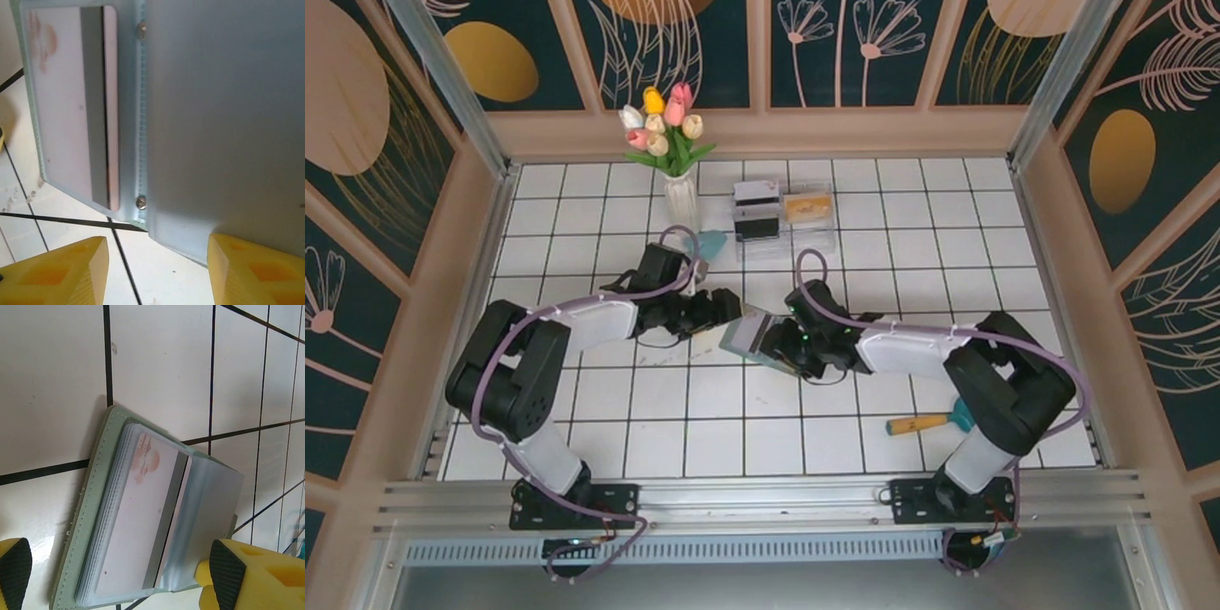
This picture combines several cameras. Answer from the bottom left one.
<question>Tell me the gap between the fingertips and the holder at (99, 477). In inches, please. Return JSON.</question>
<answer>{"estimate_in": 1.6}</answer>
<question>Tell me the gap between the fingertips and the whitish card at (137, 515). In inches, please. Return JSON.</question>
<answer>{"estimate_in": 1.8}</answer>
